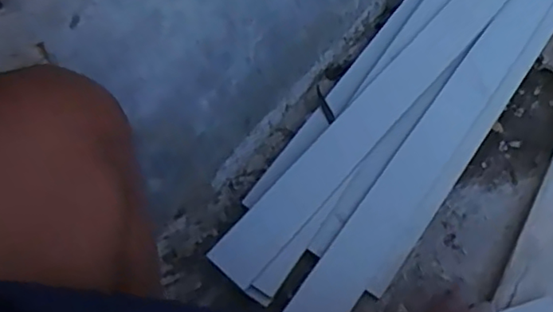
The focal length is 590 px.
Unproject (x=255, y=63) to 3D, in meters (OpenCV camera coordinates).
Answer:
(-0.021, -0.102, 0.658)

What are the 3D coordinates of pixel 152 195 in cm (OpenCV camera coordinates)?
(-12.4, 4.0, 64.6)

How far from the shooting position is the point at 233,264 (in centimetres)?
67.6

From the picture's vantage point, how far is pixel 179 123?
61.2 cm

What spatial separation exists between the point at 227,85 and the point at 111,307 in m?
0.33

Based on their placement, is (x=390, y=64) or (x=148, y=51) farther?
(x=390, y=64)

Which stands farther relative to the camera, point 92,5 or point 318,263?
point 318,263

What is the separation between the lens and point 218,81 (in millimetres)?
624

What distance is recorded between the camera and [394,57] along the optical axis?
0.75m

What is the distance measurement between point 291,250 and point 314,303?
0.208 feet

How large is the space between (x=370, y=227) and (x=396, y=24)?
27.9cm

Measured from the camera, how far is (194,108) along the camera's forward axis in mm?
616

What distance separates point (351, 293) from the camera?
0.67 m

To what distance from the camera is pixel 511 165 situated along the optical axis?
705mm

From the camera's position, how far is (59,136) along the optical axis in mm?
406

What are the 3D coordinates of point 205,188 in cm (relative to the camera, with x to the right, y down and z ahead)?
(-7.9, 3.7, 71.9)

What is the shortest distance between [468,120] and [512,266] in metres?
0.19

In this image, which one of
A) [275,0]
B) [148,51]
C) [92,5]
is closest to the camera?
[92,5]

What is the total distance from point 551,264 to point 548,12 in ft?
1.14

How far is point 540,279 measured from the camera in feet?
1.99

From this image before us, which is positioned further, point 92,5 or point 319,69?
point 319,69

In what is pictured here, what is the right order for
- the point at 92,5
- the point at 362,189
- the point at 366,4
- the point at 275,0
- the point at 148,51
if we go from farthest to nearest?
the point at 366,4
the point at 362,189
the point at 275,0
the point at 148,51
the point at 92,5

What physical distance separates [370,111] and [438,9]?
0.18 metres
